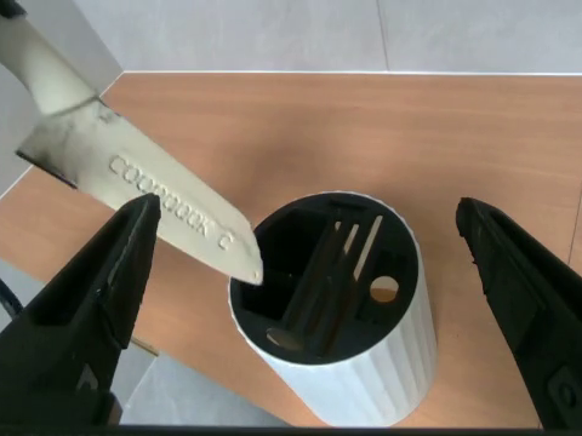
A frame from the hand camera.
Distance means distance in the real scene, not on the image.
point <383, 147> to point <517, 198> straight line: 0.209 m.
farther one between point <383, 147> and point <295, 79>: Point <295, 79>.
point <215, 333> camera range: 0.523 m.
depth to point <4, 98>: 0.897 m.
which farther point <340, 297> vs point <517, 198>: Point <517, 198>.
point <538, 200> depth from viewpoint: 0.487 m.
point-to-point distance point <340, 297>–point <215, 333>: 0.286 m.
